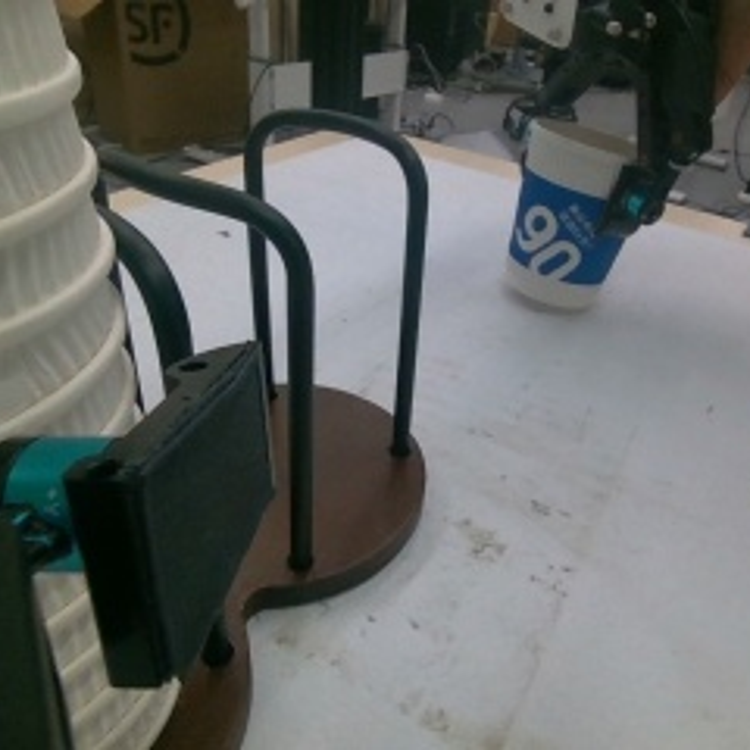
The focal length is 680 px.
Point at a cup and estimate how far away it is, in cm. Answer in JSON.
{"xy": [564, 235], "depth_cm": 37.7}
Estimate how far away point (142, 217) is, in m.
0.447
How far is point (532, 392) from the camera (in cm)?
33.3
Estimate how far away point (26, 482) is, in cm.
7.5
